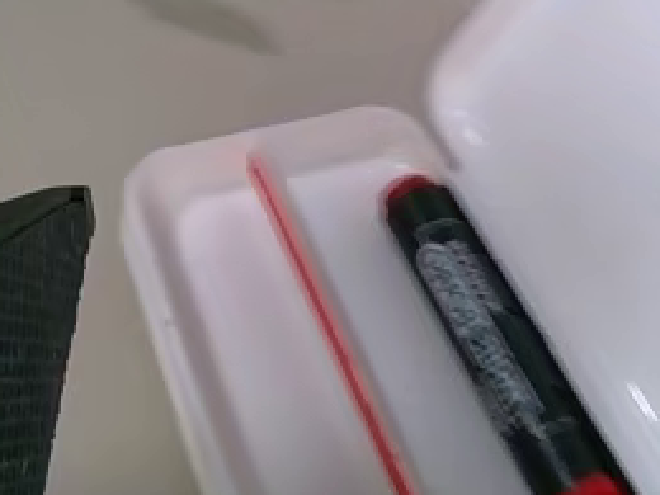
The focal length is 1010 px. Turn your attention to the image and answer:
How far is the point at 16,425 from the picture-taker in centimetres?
8.1

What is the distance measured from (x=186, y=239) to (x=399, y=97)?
8.1 centimetres

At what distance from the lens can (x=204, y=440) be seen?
22.3 centimetres

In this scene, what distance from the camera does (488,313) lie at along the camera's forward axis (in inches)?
9.40

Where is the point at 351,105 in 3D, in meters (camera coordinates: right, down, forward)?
(0.006, -0.042, 0.293)

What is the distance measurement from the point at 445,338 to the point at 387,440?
3.0 centimetres

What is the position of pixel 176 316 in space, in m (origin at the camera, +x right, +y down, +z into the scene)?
(-0.036, 0.015, 0.237)

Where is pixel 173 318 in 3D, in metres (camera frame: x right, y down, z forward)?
(-0.036, 0.016, 0.236)

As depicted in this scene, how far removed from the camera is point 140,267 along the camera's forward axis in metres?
0.249

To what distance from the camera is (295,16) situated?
0.316m

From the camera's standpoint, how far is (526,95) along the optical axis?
263 mm

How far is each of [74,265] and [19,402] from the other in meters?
0.019

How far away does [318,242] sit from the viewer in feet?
0.852

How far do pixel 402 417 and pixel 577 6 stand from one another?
111 mm

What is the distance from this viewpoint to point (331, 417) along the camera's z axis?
0.230 metres

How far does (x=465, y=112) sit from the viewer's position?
0.914ft

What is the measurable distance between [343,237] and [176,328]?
0.052 meters
